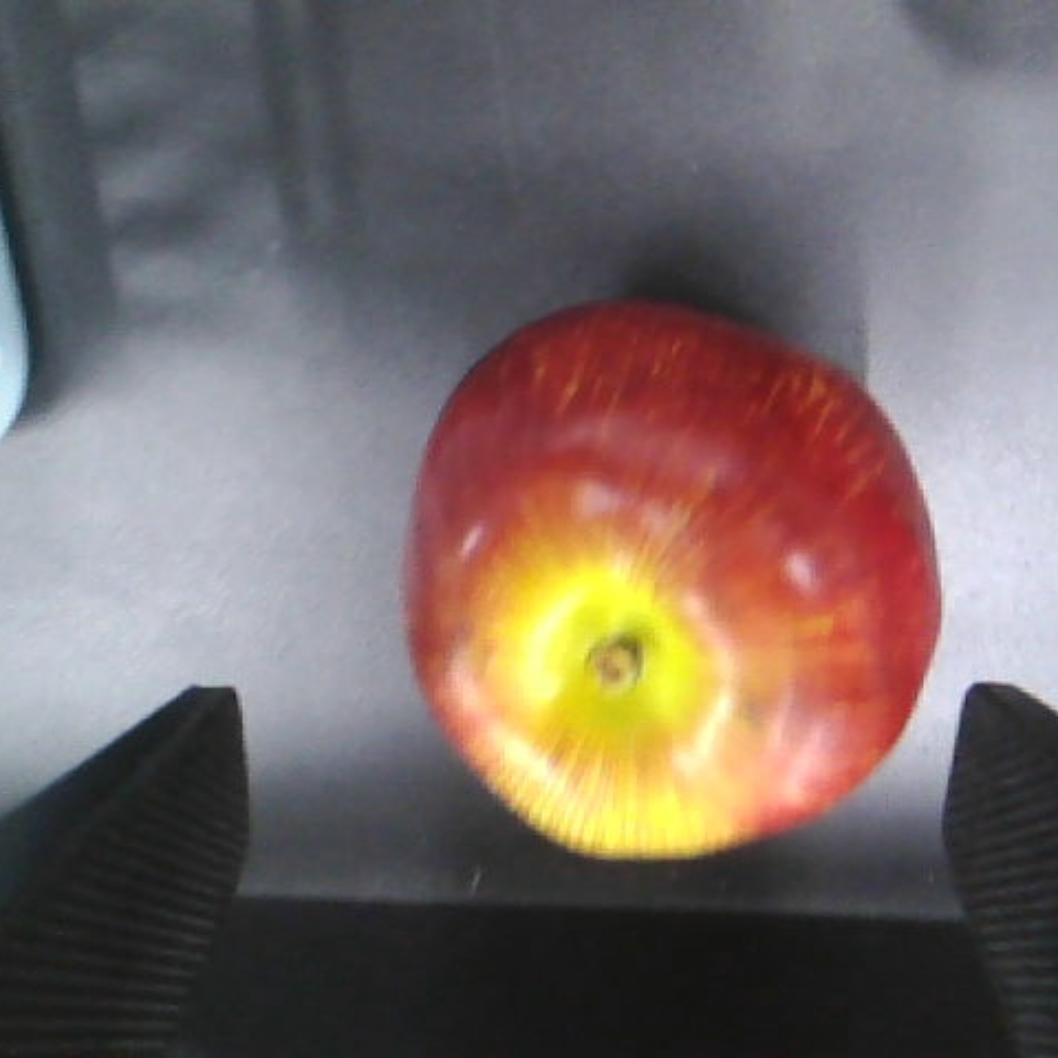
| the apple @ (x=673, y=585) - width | 2.7in |
